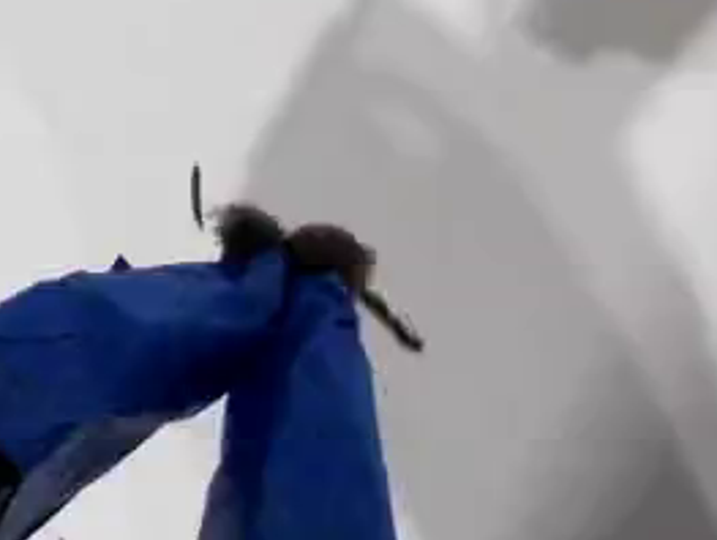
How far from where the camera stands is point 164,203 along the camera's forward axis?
24.1 centimetres

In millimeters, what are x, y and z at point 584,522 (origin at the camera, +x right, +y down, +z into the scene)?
(36, 40, 215)

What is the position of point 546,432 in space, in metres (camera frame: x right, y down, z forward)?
(0.030, 0.026, 0.216)

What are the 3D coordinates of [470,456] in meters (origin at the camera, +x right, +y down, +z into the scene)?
(0.019, 0.031, 0.223)

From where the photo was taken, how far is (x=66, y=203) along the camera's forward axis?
0.829 feet

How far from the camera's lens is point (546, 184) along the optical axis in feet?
0.686

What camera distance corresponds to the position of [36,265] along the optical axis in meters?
0.259

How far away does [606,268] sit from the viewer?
8.15 inches

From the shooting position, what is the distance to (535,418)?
21.7 cm

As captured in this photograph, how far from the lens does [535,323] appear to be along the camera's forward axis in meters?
0.214

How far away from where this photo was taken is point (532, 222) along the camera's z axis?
212mm

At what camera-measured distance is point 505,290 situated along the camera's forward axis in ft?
0.707
